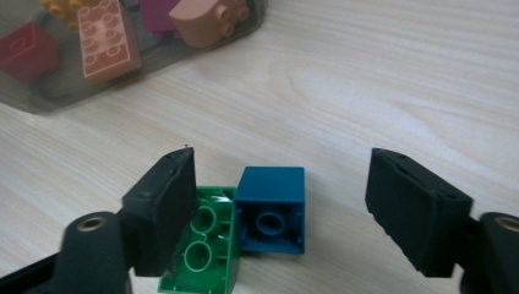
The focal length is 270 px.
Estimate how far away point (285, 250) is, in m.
0.124
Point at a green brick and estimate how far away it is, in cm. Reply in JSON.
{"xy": [202, 251], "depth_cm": 12.5}
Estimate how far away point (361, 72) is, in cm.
16.9
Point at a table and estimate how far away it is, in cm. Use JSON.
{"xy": [392, 80], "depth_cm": 16.4}
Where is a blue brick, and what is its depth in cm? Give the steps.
Location: (271, 208)
Opposite edges: (269, 167), (269, 251)
Size in pixels = 251 - 167 = 84 px
Real size: about 4.1 cm
Distance from the camera = focal length * real size / size in pixels = 270 * 4.1 / 84 = 13.2 cm
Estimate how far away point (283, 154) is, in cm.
15.7
